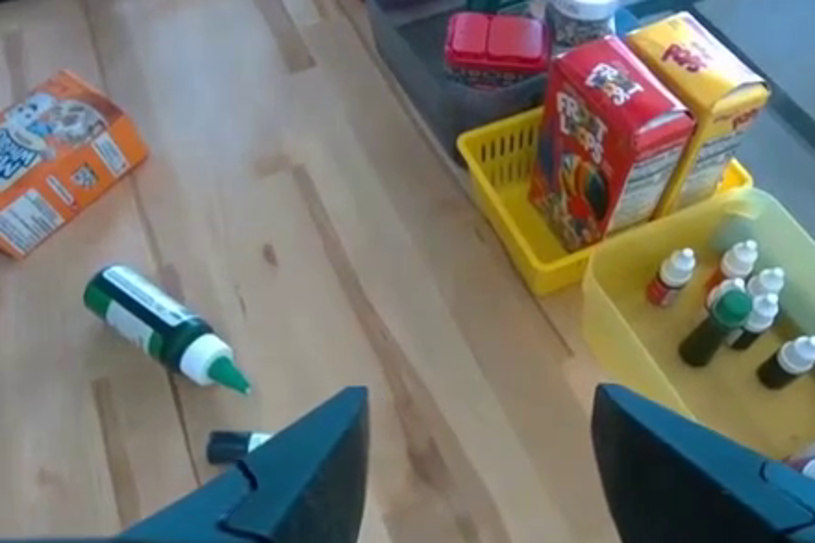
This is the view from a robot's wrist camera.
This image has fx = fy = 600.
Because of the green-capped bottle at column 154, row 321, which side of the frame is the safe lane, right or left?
Right

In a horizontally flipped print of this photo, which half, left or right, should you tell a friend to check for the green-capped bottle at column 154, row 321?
Right

